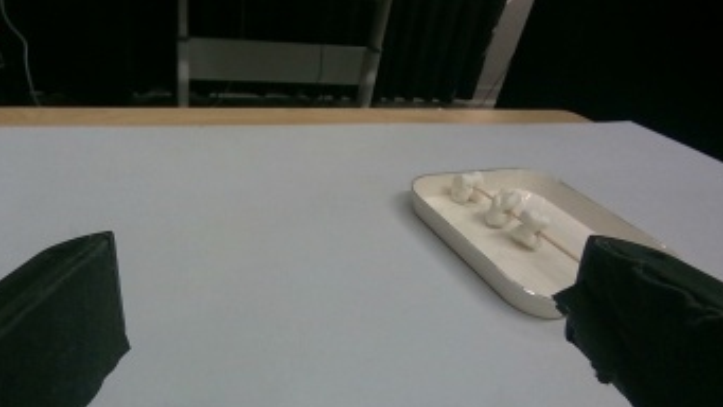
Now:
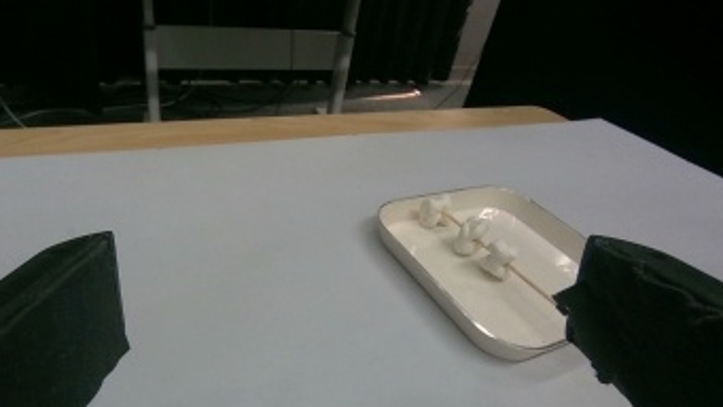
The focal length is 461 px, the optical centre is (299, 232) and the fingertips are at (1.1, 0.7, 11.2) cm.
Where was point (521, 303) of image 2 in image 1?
[552, 270]
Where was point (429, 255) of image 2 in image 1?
[462, 226]
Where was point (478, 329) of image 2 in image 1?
[517, 288]
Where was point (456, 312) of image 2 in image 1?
[494, 274]
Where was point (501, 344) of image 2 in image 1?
[540, 300]
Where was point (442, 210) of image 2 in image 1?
[473, 185]
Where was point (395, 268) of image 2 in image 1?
[430, 237]
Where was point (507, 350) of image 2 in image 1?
[545, 306]
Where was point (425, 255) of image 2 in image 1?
[459, 225]
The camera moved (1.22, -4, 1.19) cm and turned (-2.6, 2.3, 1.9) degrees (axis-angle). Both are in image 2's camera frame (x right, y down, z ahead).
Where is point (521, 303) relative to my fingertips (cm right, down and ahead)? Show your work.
Match in image 1: (552, 270)
Lens distortion: small
Corrected for the turn = (552, 270) rotated by (2.6, -2.3, -1.9) degrees = (529, 241)
Disparity in y = 241 - 303 = -62 px
Pixels from centre = 241 - 232 = 9 px
Depth = (focal length * move down - pixels from centre * move ahead) / disparity = (461 * (-4) - 9 * 1.19) / (-62) = (-1844 - 10.71) / (-62) = -1854.71 / (-62) = 29.9 cm
Right of the camera ~ 14.5 cm
Down from the camera ~ 4.6 cm
Offset = (right, down, depth) - fingertips = (14.5, 4.6, 29.9) - (1.1, 0.7, 11.2) = (13.4, 3.9, 18.7) cm
Would the fingertips close on that exact spot? no
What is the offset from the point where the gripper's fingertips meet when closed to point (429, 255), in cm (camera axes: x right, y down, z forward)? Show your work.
Match in image 1: (462, 226)
Lens distortion: small
Corrected for the turn = (462, 226) rotated by (2.6, -2.3, -1.9) degrees = (441, 200)
Disparity in y = 200 - 255 = -55 px
Pixels from centre = 200 - 232 = -32 px
Depth = (focal length * move down - pixels from centre * move ahead) / disparity = (461 * (-4) - (-32) * 1.19) / (-55) = (-1844 - (-38.08)) / (-55) = -1805.92 / (-55) = 32.8 cm
Right of the camera = (x - centre x) * depth / focal length = (429 - 299) * 32.8 / 461 = 9.2 cm
Down from the camera = (y - centre y) * depth / focal length = (255 - 232) * 32.8 / 461 = 1.6 cm
Offset = (right, down, depth) - fingertips = (9.2, 1.6, 32.8) - (1.1, 0.7, 11.2) = (8.1, 0.9, 21.6) cm
Would the fingertips close on that exact spot? no
